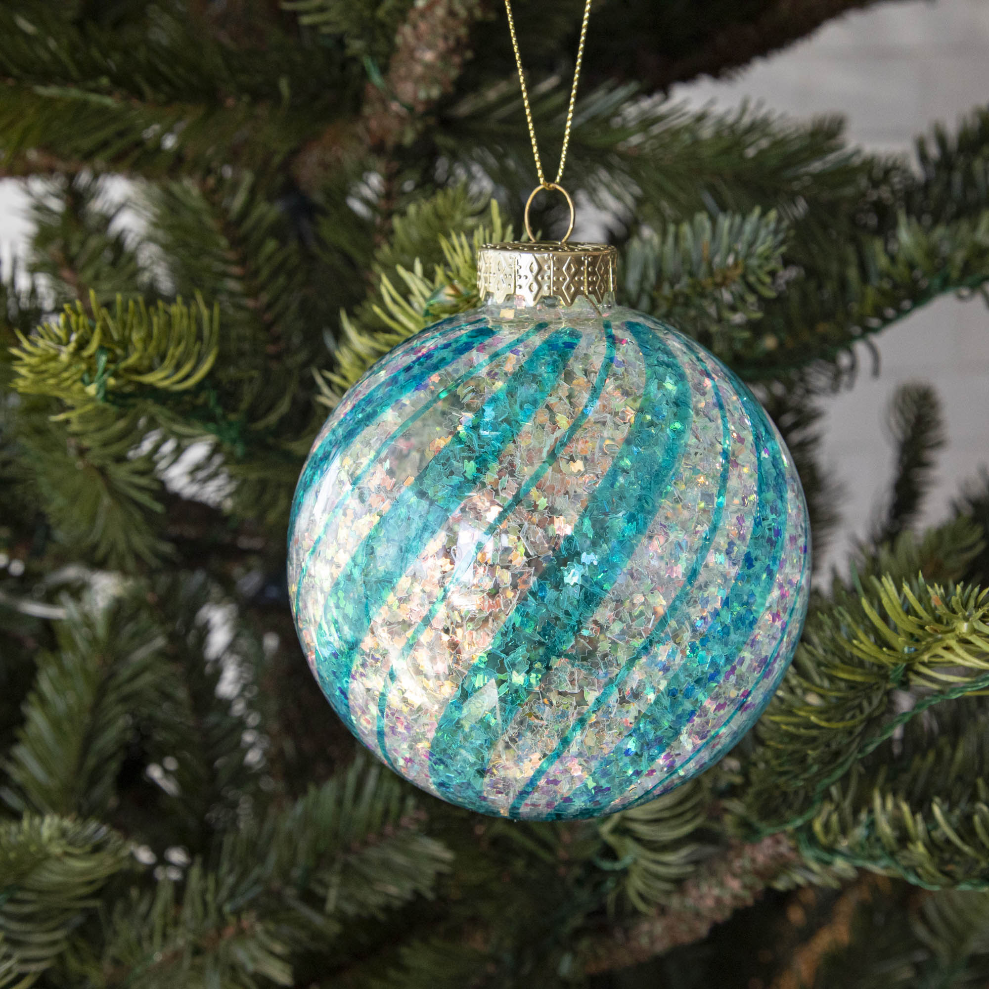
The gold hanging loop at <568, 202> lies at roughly 25.6 cm from the camera.
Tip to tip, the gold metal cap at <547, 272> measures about 2.2 cm.
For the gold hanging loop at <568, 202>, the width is 0.8 cm.
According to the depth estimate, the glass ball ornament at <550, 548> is 22.0 cm from the camera.
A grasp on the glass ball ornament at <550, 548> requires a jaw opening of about 8.2 cm.
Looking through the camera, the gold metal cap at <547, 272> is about 24.5 cm away.
